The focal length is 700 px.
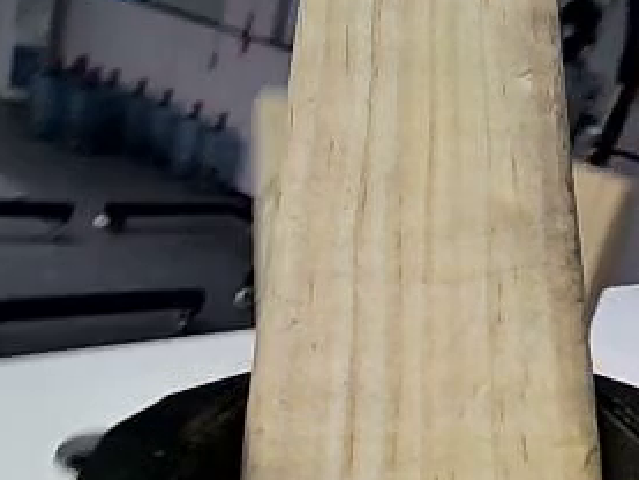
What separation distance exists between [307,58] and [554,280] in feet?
0.176

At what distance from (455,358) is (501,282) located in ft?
0.039

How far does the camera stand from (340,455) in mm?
74

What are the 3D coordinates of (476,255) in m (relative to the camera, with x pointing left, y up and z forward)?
(-0.019, -0.002, 0.086)

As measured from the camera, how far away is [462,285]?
3.29 inches

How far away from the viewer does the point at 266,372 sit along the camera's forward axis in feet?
0.269

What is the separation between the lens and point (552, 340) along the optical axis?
0.077 m

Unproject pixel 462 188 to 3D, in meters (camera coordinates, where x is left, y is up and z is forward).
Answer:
(-0.019, 0.007, 0.092)

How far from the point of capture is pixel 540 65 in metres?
0.103

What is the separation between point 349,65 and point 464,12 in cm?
2.0

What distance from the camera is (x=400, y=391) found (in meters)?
0.077

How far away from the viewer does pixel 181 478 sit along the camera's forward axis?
0.068m

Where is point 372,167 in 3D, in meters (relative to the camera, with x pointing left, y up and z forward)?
(-0.007, 0.010, 0.097)

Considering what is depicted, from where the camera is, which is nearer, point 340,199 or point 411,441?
point 411,441

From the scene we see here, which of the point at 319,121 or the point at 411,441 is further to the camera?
the point at 319,121

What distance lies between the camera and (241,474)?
77mm

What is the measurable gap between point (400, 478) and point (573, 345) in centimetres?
2.6

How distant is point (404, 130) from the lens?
3.94 inches

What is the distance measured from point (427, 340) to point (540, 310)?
0.55 inches

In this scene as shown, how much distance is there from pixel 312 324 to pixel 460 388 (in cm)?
2.0
